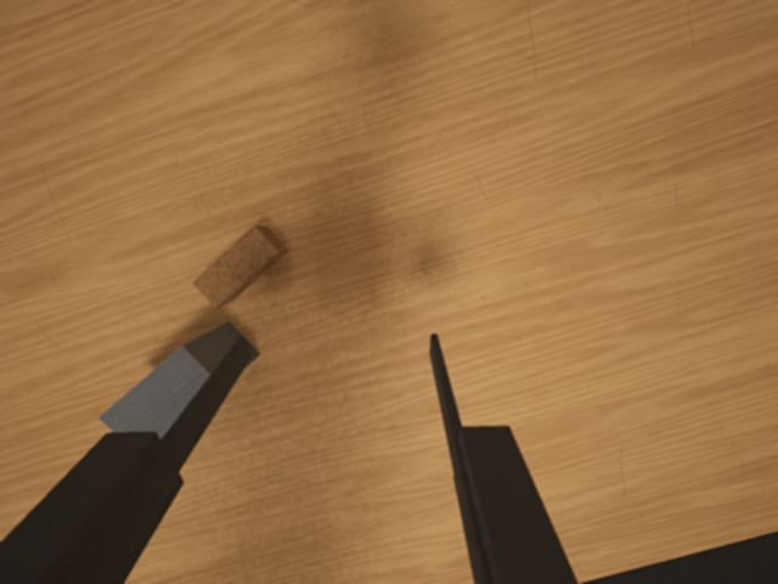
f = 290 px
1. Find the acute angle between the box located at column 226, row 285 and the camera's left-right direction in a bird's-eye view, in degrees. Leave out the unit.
40
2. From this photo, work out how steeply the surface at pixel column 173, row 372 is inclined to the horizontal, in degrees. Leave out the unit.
0
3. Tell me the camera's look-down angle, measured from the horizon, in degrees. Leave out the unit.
80
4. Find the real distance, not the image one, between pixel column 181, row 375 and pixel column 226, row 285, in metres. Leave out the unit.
0.06
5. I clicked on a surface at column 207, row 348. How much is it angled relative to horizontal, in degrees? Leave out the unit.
90
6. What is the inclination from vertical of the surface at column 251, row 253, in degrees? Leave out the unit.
90
